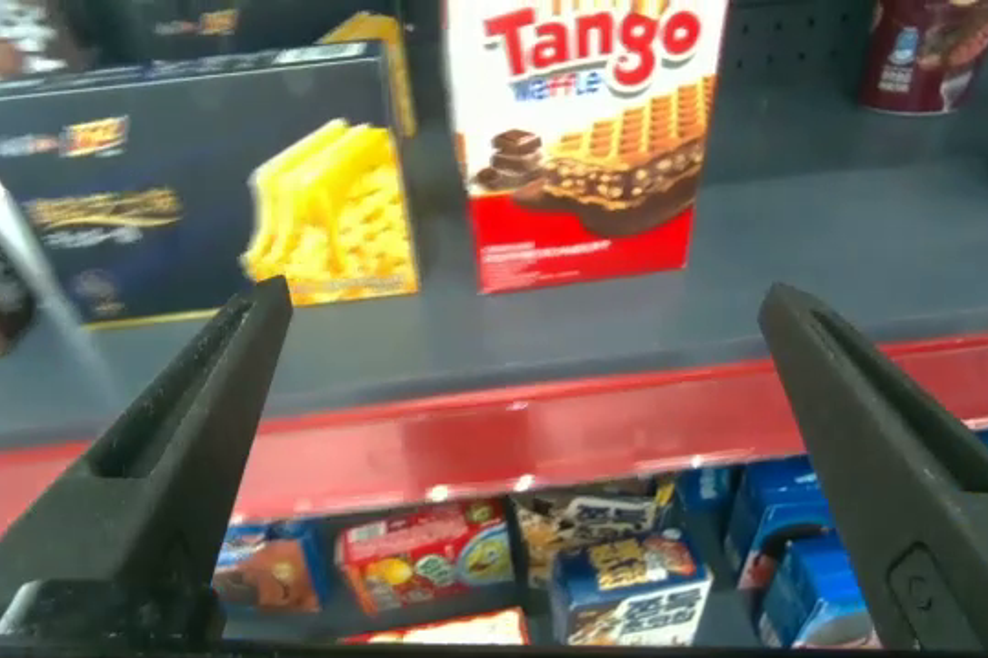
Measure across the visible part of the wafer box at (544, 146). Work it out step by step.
Actual size ≈ 10.2 cm
Endpoints: (457, 146), (706, 146)
Size in pixels = 706 − 457 = 249 px
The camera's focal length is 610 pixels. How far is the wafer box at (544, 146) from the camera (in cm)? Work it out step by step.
Distance = focal length × actual size / size in pixels = 610 × 10.2 / 249 = 25.0 cm
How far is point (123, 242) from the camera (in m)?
0.256
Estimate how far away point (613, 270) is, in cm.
27.9
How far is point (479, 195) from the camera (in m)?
0.247
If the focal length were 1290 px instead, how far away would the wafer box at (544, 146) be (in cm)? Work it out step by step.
Distance = focal length × actual size / size in pixels = 1290 × 10.2 / 249 = 52.8 cm
